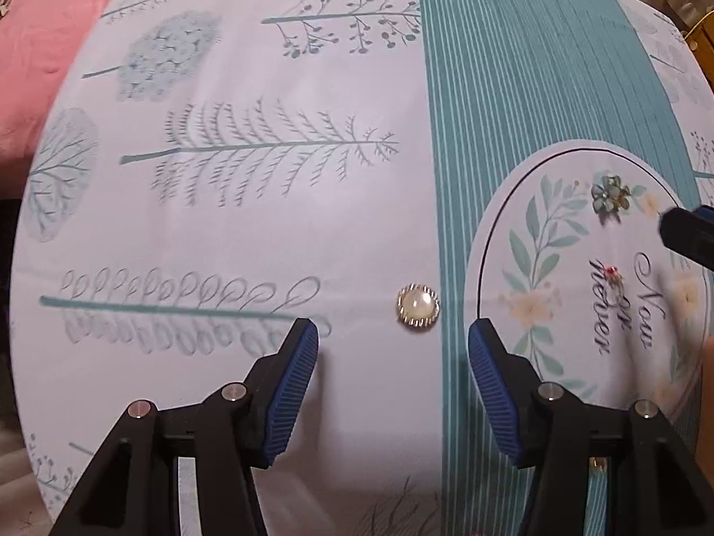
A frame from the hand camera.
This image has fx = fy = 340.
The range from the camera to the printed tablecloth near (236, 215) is 15.3 centimeters.
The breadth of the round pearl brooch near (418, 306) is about 2.0 centimeters.
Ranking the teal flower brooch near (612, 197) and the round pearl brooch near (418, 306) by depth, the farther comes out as the teal flower brooch.
